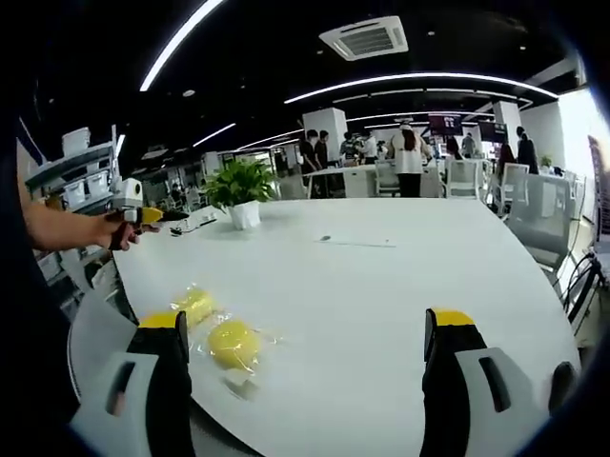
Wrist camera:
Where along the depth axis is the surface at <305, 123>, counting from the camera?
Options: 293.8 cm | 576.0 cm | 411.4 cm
576.0 cm

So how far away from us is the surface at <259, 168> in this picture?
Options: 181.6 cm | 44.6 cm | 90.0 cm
90.0 cm

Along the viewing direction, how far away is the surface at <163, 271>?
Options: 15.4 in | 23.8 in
23.8 in

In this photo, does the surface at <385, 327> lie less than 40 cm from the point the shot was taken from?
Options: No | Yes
Yes

